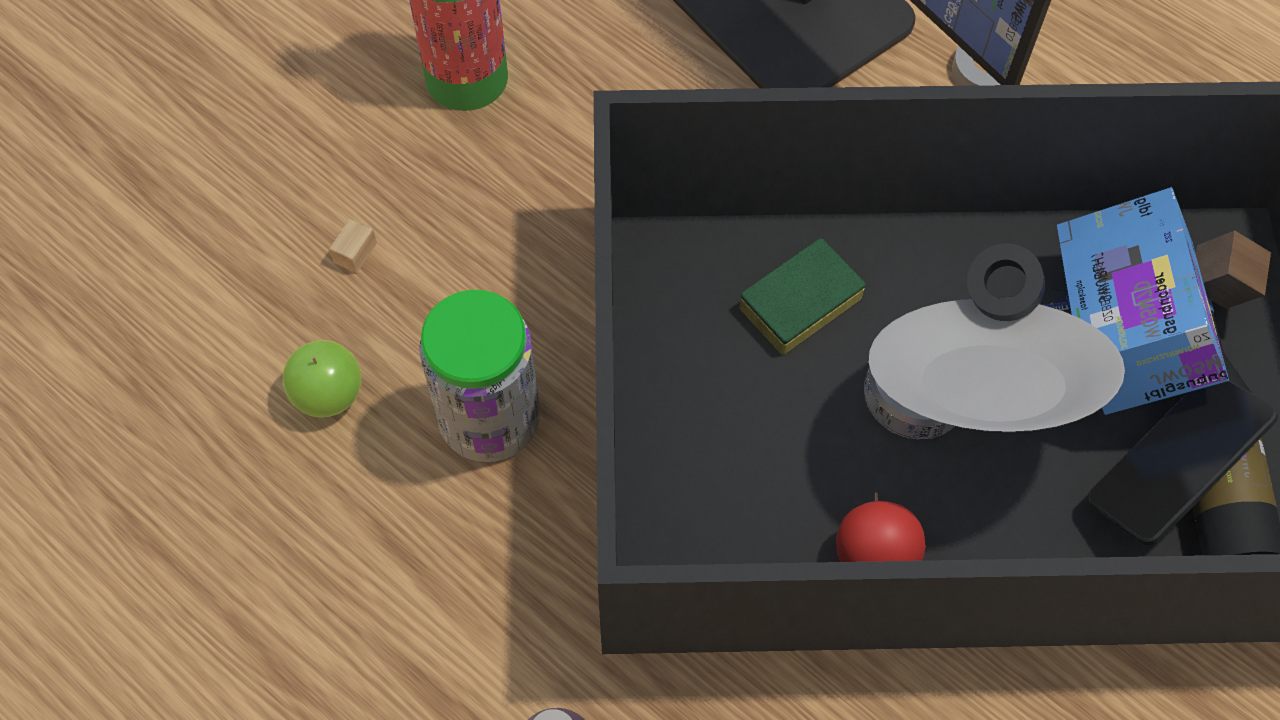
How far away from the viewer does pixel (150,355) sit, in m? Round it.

1.3 m.

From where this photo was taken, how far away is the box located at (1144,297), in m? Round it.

1.2 m.

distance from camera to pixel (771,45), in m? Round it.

1.4 m.

